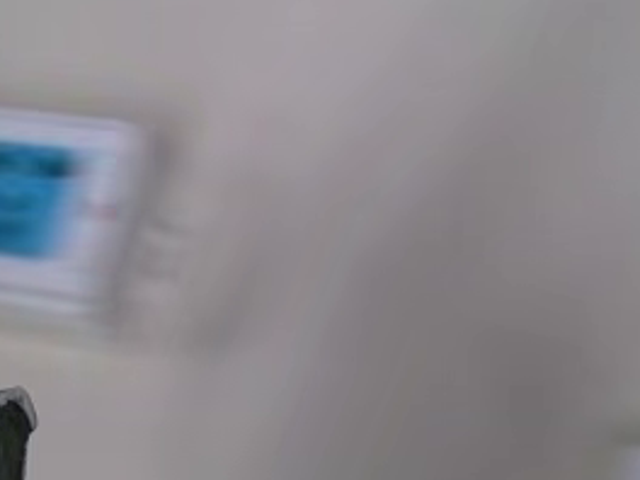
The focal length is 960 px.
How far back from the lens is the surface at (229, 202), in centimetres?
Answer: 25.5
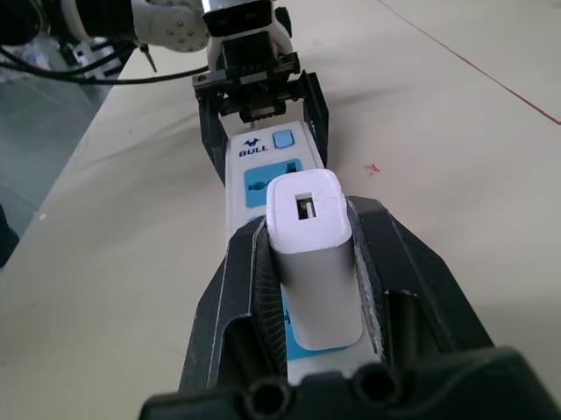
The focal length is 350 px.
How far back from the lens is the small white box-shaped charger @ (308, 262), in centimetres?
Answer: 8.7
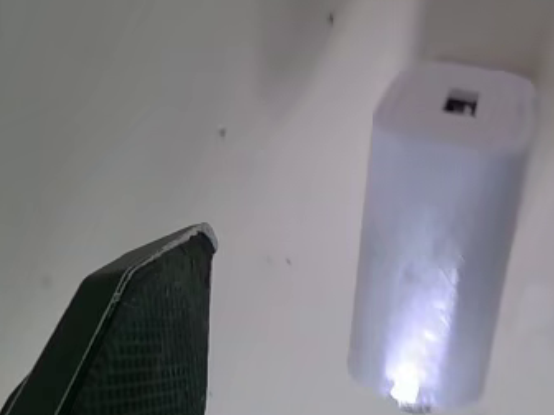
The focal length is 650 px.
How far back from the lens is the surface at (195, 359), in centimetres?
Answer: 9.6
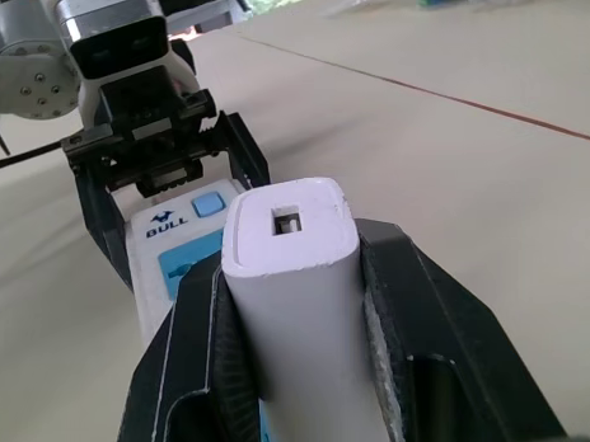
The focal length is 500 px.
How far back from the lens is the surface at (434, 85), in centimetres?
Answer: 34.7
